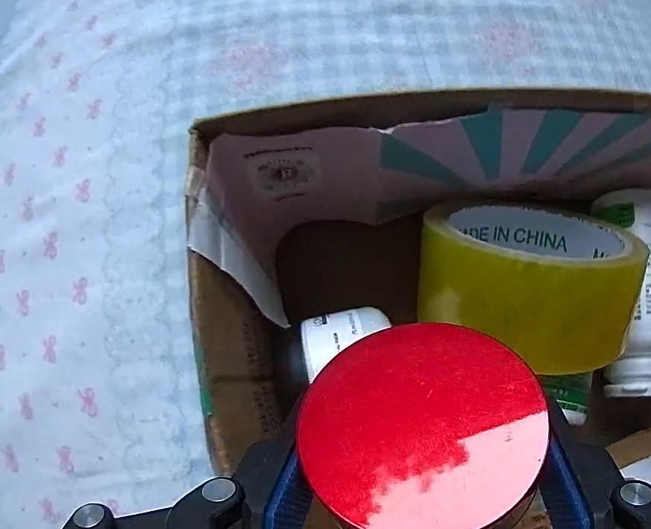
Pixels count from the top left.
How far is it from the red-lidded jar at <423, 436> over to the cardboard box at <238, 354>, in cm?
About 8.6 cm.
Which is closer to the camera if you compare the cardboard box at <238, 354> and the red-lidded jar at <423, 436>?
The red-lidded jar.
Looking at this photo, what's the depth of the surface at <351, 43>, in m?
About 0.284 m.
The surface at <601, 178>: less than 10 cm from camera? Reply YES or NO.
NO.
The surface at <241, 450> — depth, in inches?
About 5.3 in.
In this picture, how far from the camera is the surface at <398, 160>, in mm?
About 187 mm.
